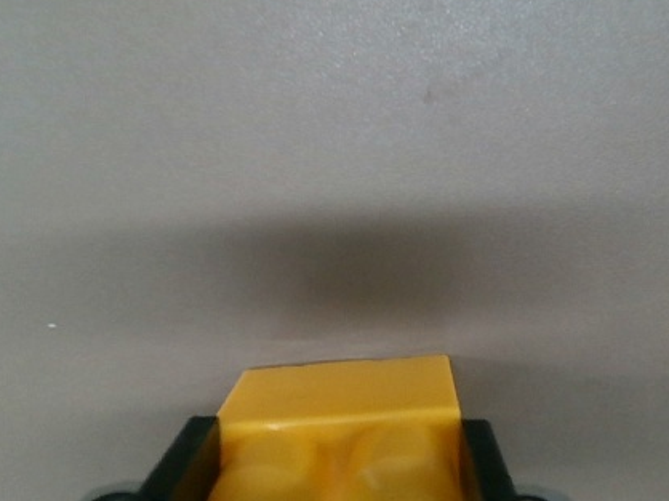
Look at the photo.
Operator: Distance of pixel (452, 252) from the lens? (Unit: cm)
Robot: 17.7 centimeters.
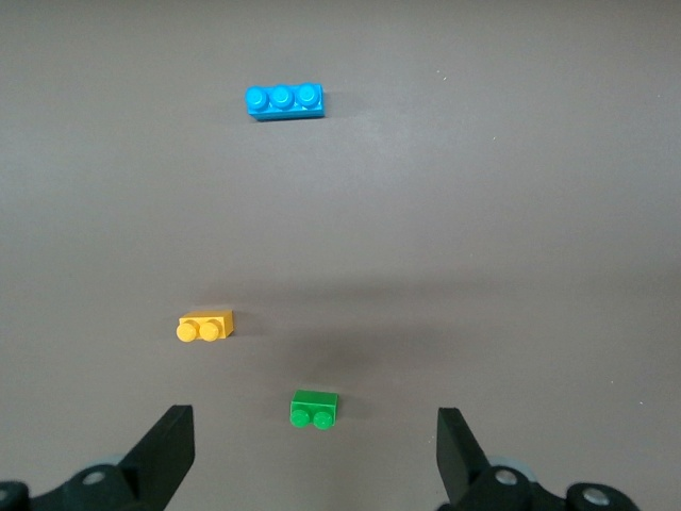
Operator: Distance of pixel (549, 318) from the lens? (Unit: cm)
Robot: 57.6 centimeters.
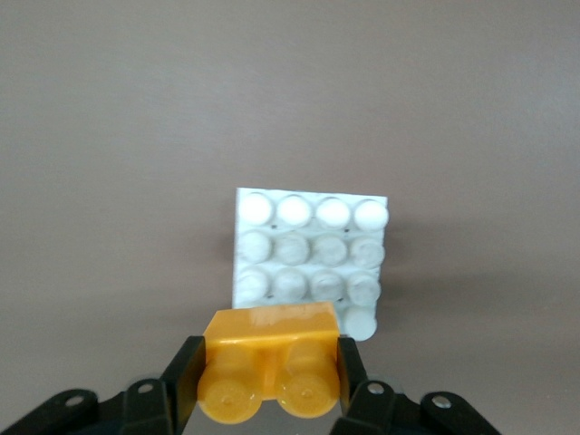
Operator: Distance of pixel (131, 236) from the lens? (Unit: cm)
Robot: 30.3 centimeters.
